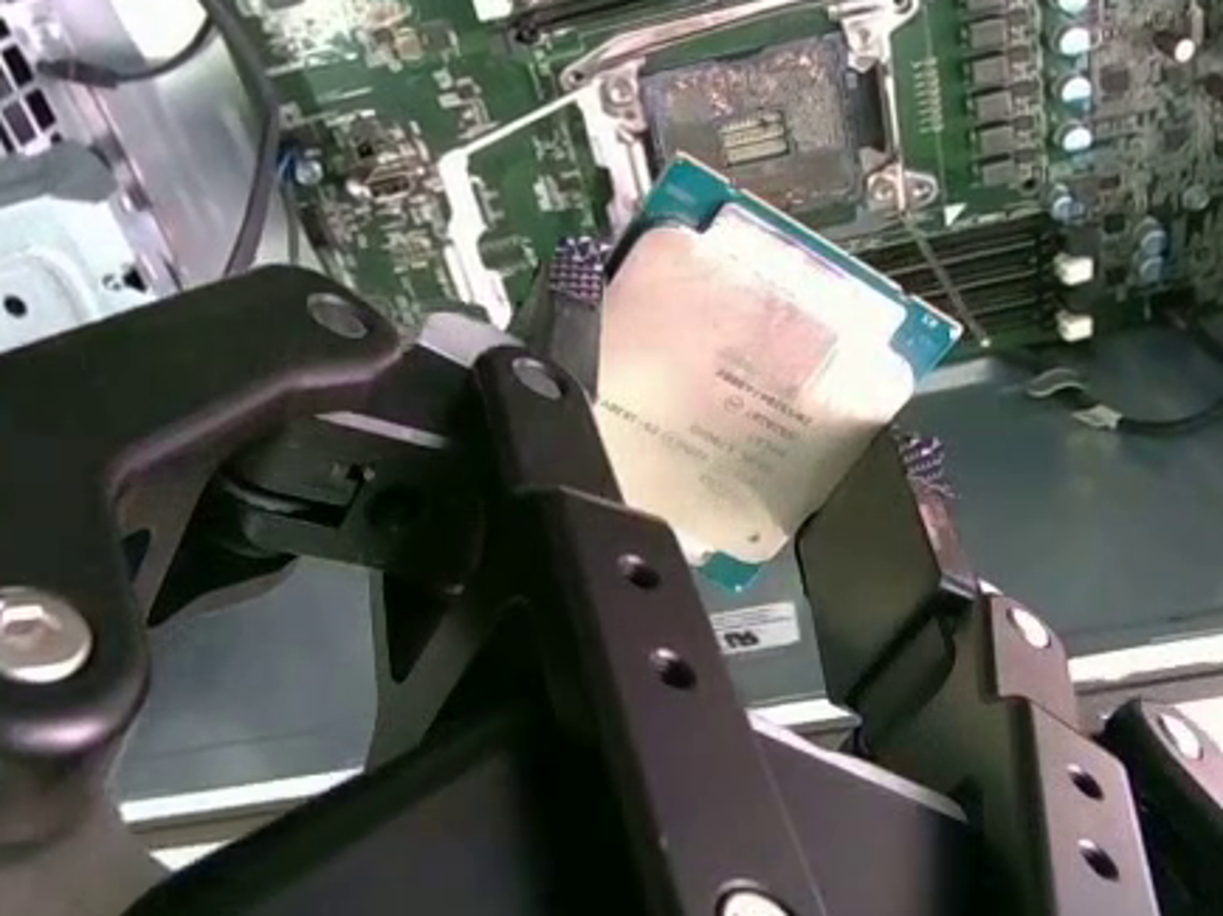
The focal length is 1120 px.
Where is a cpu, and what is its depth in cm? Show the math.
Location: (773, 398)
Edges: (603, 289), (853, 462)
Size in the image = sqrt((853 - 603)^2 + (462 - 289)^2) = 304 px
Real size: about 4.2 cm
Distance from the camera = focal length * real size / size in the image = 1120 * 4.2 / 304 = 15.5 cm
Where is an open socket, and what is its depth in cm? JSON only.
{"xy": [773, 102], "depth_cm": 32.4}
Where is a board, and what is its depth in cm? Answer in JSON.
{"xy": [1145, 12], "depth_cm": 31.0}
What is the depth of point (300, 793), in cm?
27.8
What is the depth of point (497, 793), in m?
0.071
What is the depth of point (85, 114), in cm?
34.5
